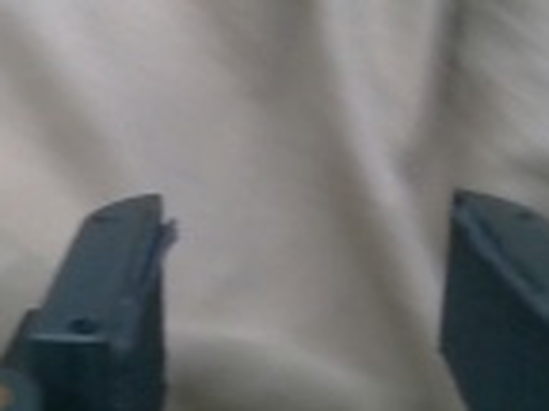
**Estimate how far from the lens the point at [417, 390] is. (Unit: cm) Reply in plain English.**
Close to 15.0 centimeters.

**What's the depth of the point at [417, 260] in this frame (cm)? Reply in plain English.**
Estimated at 16.0 centimeters.

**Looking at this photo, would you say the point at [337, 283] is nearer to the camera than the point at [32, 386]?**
Nope

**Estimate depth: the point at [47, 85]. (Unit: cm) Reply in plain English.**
17.9 centimeters, roughly.

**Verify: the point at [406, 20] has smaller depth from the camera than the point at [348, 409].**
Nope

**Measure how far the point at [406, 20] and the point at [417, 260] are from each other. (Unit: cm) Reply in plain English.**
Best guess: 6.1 centimeters.

